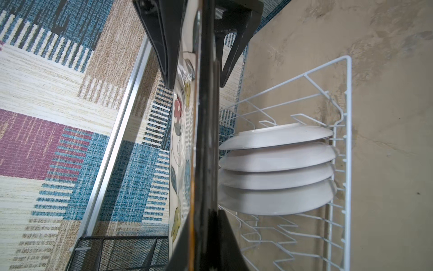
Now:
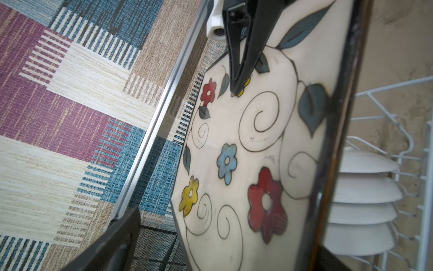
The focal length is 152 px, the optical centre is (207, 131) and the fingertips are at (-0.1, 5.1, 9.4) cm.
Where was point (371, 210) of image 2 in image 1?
[315, 172]
